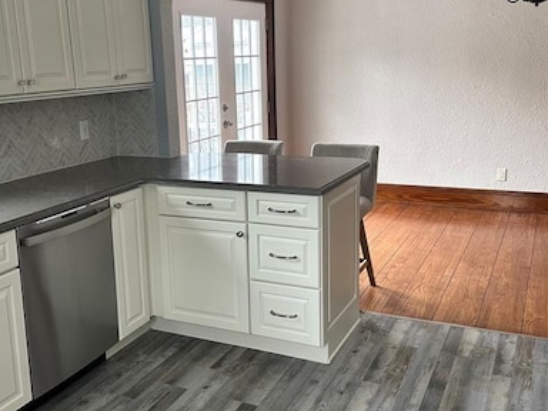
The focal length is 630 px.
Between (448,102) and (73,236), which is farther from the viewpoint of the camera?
(448,102)

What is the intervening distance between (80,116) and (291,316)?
1675 mm

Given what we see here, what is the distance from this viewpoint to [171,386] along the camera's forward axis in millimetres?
2869

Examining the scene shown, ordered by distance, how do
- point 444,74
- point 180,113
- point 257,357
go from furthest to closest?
point 444,74 > point 180,113 > point 257,357

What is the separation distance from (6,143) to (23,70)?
47cm

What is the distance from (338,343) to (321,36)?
3884 millimetres

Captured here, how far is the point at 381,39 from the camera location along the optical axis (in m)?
6.05

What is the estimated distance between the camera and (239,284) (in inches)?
120

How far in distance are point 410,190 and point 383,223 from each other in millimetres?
849

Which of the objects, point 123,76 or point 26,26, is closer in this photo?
point 26,26

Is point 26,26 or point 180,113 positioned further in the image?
point 180,113

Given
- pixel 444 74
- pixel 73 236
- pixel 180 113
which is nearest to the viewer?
pixel 73 236

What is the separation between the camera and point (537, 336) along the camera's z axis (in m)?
3.36

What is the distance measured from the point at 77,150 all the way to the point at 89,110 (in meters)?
0.25

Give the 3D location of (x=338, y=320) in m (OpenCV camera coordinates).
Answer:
(0.32, 0.58, 3.20)

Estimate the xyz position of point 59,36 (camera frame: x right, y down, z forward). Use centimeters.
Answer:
(-104, -82, 295)

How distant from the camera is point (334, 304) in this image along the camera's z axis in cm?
310

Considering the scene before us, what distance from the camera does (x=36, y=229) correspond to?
2.46m

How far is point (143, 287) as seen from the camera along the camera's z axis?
321 centimetres

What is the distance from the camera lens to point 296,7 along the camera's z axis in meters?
6.31

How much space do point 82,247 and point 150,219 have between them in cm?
51

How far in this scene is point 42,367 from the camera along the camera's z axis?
257cm

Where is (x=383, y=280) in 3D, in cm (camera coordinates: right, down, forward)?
(71, 49, 421)
